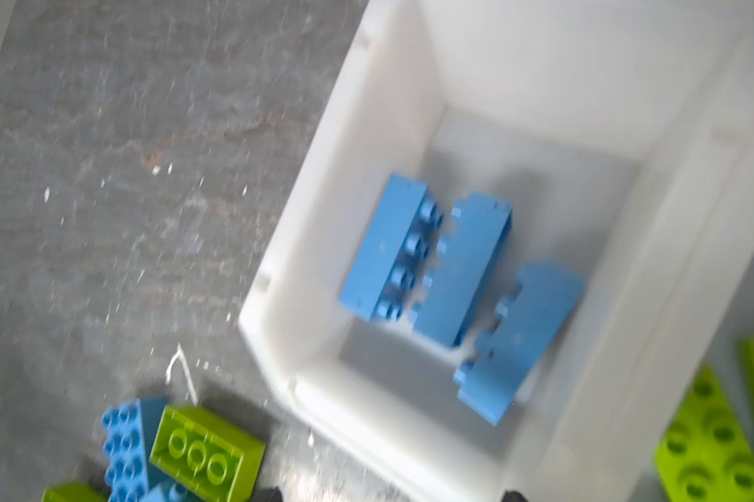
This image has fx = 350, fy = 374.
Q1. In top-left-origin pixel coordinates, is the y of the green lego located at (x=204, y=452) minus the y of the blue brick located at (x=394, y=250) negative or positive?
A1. positive

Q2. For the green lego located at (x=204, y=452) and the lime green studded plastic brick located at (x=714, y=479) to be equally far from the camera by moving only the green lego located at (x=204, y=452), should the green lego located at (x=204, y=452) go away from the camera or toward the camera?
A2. toward the camera

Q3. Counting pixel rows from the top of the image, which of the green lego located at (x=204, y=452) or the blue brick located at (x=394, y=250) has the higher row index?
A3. the green lego

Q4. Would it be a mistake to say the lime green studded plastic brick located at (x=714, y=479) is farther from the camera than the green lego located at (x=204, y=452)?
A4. yes

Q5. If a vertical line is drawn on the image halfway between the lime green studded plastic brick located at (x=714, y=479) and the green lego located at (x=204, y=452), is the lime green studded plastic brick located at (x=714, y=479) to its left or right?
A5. right

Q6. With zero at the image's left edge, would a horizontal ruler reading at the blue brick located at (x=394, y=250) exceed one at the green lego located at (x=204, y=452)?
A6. yes

